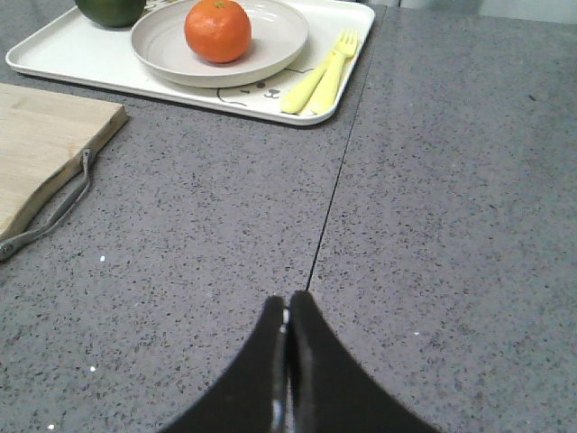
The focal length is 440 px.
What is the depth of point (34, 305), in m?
0.30
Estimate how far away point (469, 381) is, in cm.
25.8
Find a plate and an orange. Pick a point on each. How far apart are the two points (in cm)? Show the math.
Plate: pixel (279, 26), depth ≈ 56.8 cm
Orange: pixel (217, 24), depth ≈ 46.0 cm
Gap across the image ≈ 7.5 cm
Depth gap = 56.8 - 46.0 = 10.8 cm
Total distance = sqrt(gap across the image^2 + depth gap^2) = sqrt(7.5^2 + 10.8^2) = 13.1 cm
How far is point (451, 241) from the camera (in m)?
0.33
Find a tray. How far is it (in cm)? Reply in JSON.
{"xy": [73, 50], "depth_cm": 52.9}
